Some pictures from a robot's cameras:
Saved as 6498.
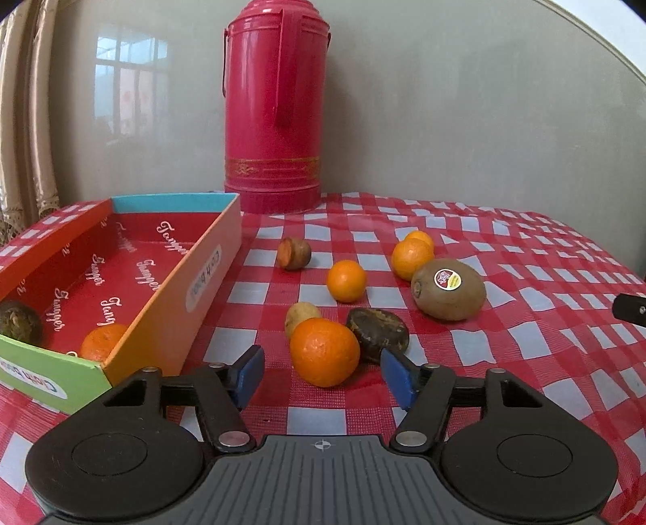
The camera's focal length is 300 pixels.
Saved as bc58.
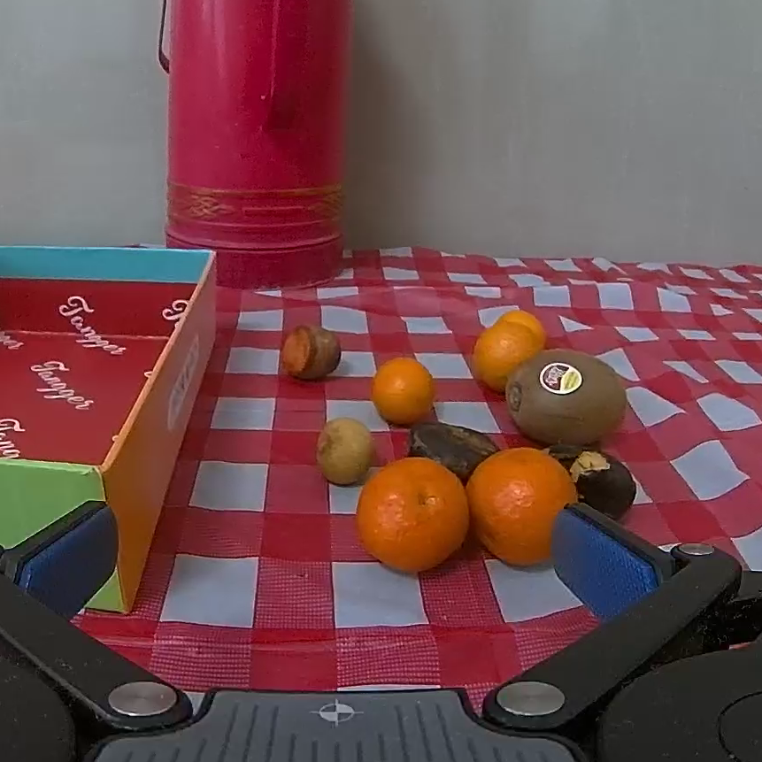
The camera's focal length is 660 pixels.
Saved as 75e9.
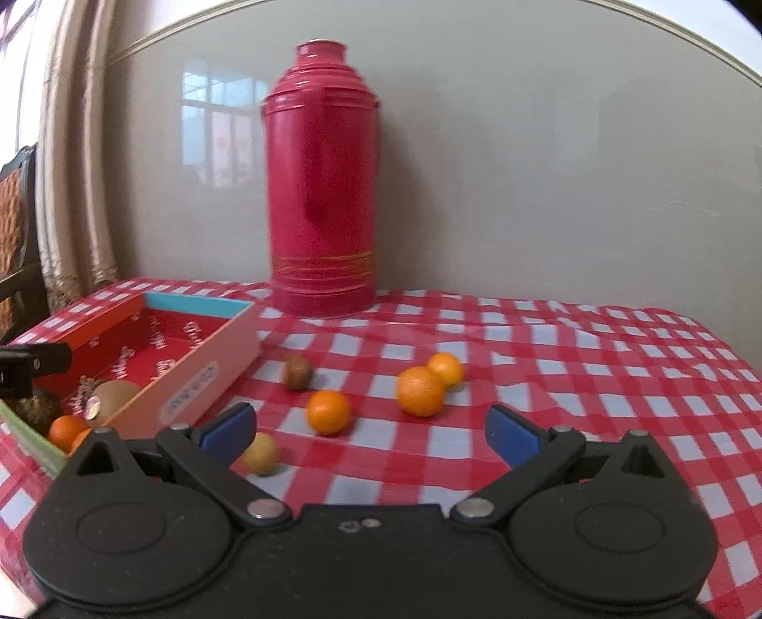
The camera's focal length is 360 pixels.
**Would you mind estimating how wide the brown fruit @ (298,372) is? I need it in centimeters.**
2.7

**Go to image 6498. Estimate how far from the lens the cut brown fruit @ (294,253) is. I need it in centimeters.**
25.6

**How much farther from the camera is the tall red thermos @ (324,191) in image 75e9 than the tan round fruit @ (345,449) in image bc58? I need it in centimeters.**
10.6

